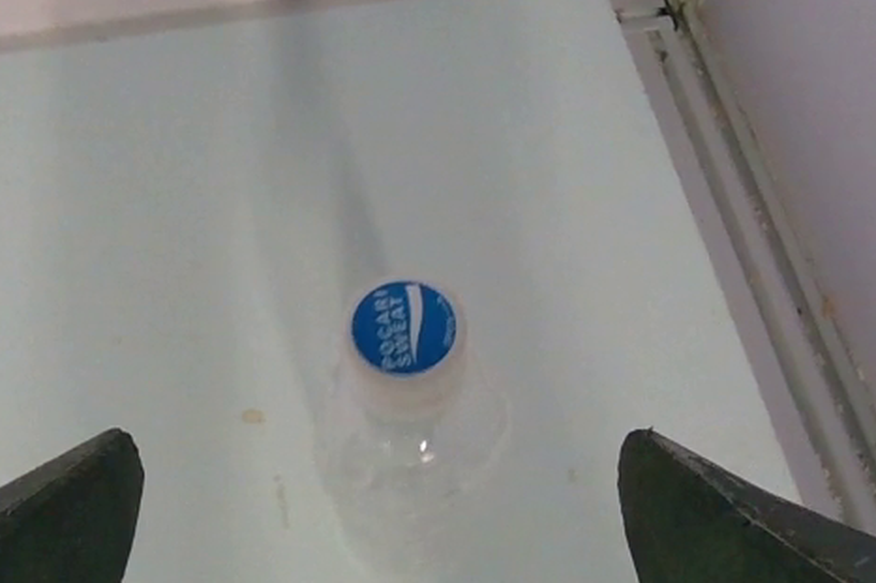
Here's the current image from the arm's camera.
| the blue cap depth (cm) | 19 |
